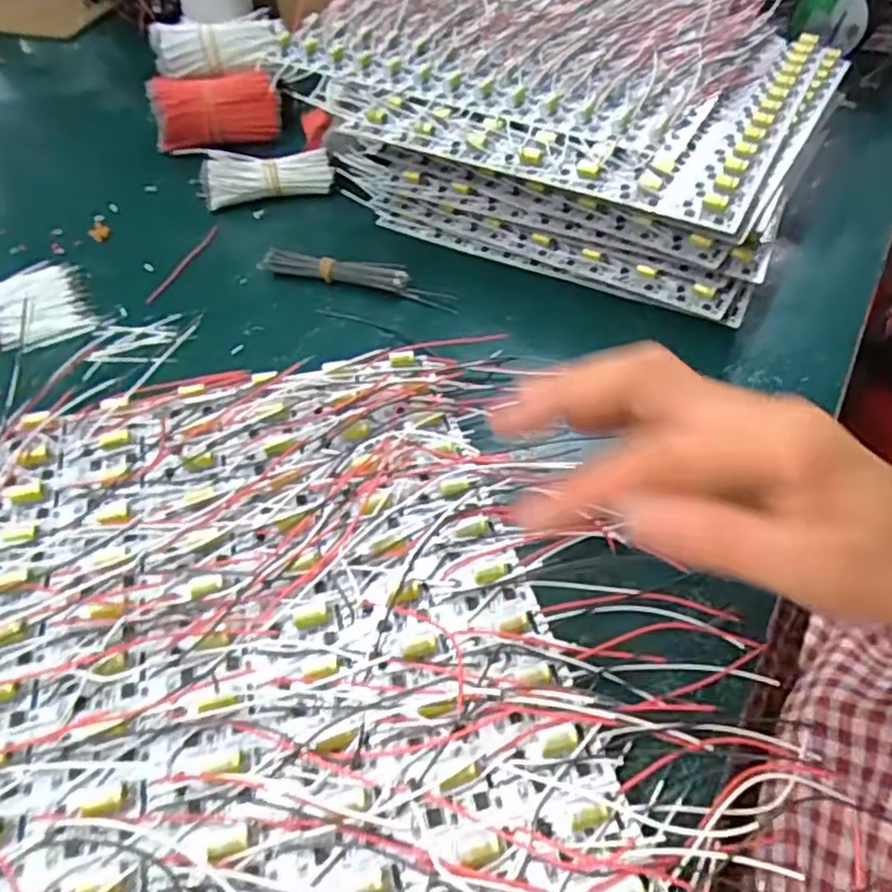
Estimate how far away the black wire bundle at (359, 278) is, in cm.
41.5
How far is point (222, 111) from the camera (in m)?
0.506
